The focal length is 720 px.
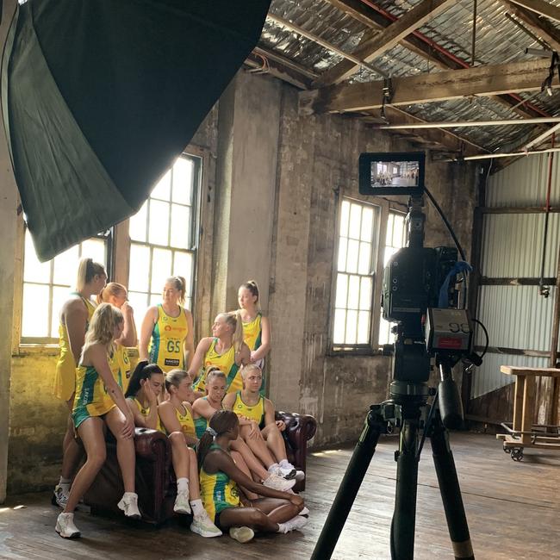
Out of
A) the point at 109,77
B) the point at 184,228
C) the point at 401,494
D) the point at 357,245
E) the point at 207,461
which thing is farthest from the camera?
the point at 357,245

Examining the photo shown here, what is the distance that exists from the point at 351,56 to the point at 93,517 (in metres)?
4.17

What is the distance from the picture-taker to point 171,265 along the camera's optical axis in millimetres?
5953

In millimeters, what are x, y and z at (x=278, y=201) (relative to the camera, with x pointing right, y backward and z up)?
(-12, -6887, 749)

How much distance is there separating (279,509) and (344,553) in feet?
1.68

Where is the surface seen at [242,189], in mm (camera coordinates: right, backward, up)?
(-334, -6457, 810)

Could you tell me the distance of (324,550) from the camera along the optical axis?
2.29 meters

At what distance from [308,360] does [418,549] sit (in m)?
3.31

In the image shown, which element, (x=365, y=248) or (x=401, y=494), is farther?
(x=365, y=248)

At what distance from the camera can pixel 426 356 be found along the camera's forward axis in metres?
2.20

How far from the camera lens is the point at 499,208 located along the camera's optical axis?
981 centimetres

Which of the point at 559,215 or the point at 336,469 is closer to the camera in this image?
the point at 336,469

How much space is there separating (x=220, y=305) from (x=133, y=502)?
7.73ft

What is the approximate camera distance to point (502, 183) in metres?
9.89

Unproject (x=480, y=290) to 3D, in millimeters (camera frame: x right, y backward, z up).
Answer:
(2731, -9883, -147)

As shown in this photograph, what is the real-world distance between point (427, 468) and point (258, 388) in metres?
2.17

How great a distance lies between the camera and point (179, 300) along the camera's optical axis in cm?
536

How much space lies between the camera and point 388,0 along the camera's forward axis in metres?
5.97

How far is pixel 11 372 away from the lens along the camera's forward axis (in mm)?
4727

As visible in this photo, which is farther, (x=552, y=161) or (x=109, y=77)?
(x=552, y=161)

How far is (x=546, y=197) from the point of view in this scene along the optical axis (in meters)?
9.34

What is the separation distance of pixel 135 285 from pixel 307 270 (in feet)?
7.17

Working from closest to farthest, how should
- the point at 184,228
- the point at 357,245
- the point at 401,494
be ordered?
the point at 401,494 < the point at 184,228 < the point at 357,245
